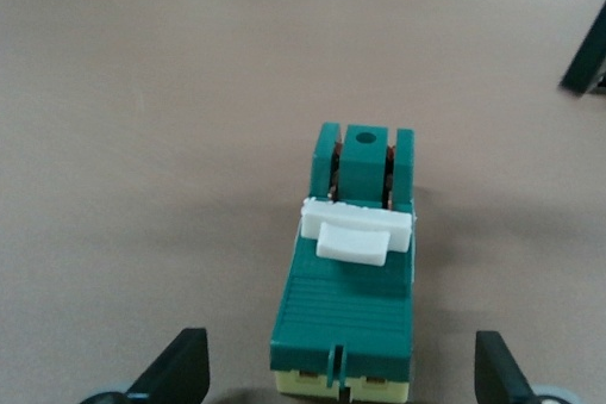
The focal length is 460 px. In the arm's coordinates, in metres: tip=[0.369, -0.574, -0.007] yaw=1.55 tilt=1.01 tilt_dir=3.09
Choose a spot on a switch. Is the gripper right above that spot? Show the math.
Switch: pixel (347, 292)
Spot straight below the gripper: (341, 357)
Gap right in the image ≈ 0.002 m
Gap up in the image ≈ 0.007 m
Image right, in the arm's axes = (cos(yaw), sin(yaw)) = (cos(1.55), sin(1.55)) = (0.021, 1.000)
Image up, in the arm's axes = (-sin(yaw), cos(yaw)) = (-1.000, 0.021)
Move = gap right · image right + gap up · image up = 0.002 · (0.021, 1.000) + 0.007 · (-1.000, 0.021) = (-0.007, 0.002) m
Goal = tip + move = (0.369, -0.574) + (-0.007, 0.002) = (0.362, -0.572) m
Distance to move = √((-0.007)² + 0.002²) = 0.007 m
Lined up (within 0.02 m)? 0.007 < 0.02, so yes
